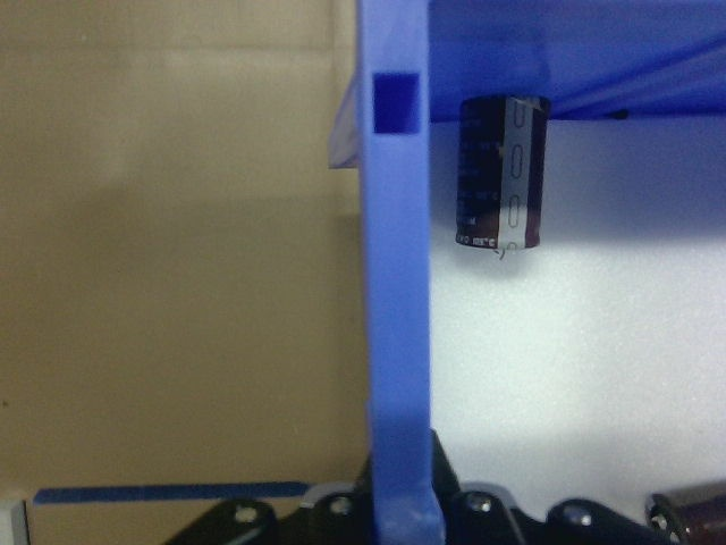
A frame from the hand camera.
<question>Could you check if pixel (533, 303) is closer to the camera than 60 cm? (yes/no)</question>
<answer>Yes.</answer>
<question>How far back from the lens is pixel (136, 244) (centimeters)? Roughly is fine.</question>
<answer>Somewhere near 29 cm.</answer>
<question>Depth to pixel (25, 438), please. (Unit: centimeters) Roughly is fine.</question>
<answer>Maybe 30 cm.</answer>
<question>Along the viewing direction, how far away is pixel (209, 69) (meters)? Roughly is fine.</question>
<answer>That's 0.28 m.</answer>
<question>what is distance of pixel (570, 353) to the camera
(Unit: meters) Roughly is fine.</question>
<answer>It's roughly 0.31 m from the lens.</answer>
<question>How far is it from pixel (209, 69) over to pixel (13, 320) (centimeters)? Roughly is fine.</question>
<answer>Best guess: 18 cm.</answer>
